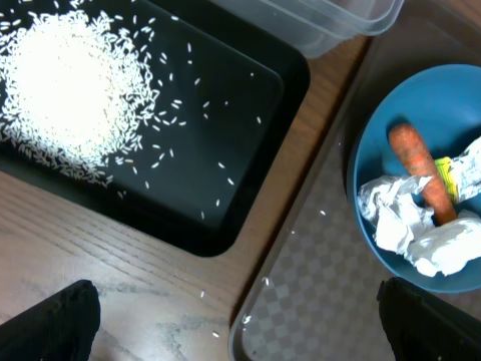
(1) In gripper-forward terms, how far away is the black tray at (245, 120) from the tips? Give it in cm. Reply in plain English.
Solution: Measured along the approach axis, the fingertips are short of the black tray at (245, 120) by 23 cm.
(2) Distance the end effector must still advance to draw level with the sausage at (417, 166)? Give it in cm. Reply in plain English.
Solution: In the gripper's forward direction, the gap from the tips to the sausage at (417, 166) measures 21 cm.
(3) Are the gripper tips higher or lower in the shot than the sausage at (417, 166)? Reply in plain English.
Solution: The gripper tips are lower in the shot.
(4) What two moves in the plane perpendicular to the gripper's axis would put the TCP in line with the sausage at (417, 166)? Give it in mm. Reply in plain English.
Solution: The alignment correction needed for the sausage at (417, 166) in gripper coordinates is 170 mm right and 50 mm down.
